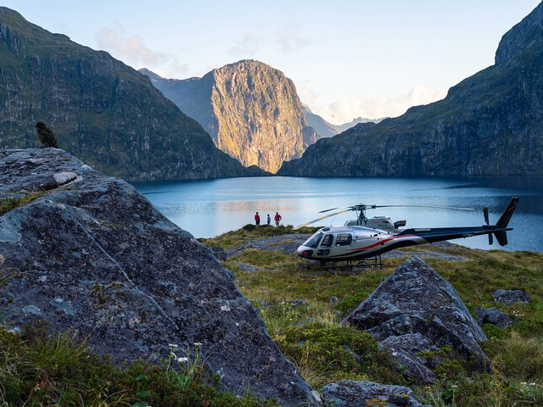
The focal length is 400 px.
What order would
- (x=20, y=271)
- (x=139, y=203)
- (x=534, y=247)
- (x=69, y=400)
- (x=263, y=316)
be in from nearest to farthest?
(x=69, y=400) → (x=20, y=271) → (x=139, y=203) → (x=263, y=316) → (x=534, y=247)

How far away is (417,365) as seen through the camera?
7.38 m

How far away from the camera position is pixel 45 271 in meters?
4.11

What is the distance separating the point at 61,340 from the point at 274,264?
29271mm

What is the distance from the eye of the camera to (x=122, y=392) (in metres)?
3.25

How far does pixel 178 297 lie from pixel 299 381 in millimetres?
1659

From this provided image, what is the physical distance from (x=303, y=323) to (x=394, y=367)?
105 inches

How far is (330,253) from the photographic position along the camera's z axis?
27514mm

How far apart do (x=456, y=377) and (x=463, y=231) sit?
842 inches

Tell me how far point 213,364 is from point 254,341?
577 mm

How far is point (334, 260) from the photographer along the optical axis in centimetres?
2788

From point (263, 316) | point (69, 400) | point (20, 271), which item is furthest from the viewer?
point (263, 316)

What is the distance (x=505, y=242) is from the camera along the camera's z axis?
1226 inches

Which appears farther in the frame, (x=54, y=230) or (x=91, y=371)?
(x=54, y=230)

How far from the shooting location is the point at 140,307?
13.9 feet

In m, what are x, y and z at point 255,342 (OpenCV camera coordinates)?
(-0.18, 1.58, 4.55)

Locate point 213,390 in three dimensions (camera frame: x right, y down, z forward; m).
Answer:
(-0.53, 1.70, 3.66)

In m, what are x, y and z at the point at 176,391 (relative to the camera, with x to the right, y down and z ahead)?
(-0.81, 1.61, 3.46)

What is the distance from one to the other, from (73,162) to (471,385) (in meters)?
7.70

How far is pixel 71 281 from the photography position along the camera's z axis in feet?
13.7

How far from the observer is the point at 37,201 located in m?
4.74

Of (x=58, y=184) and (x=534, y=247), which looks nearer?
(x=58, y=184)

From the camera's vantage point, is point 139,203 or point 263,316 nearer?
point 139,203
